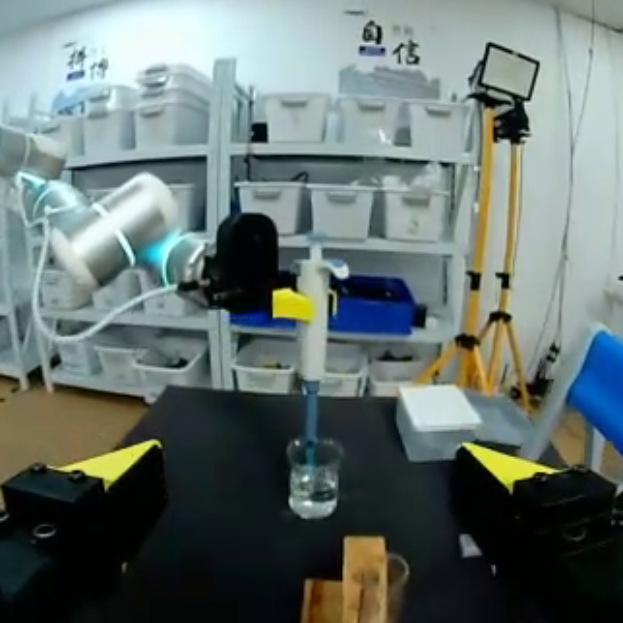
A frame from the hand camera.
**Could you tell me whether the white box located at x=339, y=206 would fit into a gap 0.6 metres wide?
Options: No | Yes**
Yes

